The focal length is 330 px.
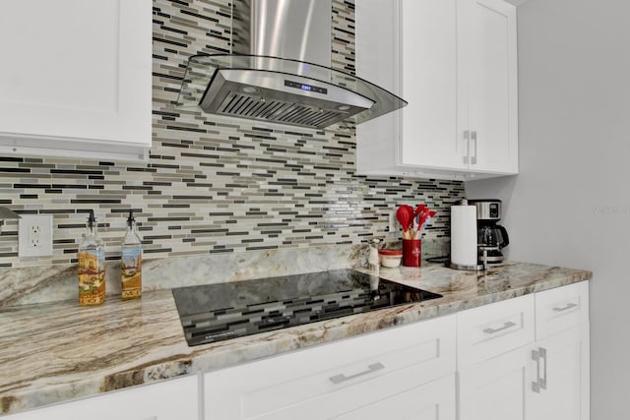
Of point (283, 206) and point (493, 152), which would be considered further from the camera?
point (493, 152)

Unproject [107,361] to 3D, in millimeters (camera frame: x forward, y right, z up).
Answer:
(685, -428, -313)

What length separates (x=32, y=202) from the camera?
3.49 ft

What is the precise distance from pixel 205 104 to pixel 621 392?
86.4 inches

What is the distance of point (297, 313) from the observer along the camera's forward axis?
1.00 meters

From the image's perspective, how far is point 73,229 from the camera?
1.12 metres

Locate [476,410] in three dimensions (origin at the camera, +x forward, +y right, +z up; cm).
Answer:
(118, 58, -72)

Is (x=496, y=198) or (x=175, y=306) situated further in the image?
(x=496, y=198)

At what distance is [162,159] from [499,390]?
156 centimetres

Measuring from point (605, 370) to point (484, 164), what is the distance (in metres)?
1.12

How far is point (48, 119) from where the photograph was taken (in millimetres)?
836

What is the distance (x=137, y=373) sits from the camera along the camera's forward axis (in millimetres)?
652

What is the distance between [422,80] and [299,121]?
1.97ft

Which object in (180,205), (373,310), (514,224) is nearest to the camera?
(373,310)

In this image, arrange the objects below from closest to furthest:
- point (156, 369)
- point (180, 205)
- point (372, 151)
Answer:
point (156, 369) < point (180, 205) < point (372, 151)

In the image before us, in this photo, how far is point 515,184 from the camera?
6.37 ft

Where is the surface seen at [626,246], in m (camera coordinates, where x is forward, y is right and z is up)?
(1.51, 1.42, -0.17)

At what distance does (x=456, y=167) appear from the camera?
163 centimetres

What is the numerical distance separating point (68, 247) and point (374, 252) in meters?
1.26

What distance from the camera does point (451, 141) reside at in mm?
1619

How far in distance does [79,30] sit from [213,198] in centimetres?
67

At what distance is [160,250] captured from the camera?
125 cm

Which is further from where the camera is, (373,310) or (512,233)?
(512,233)
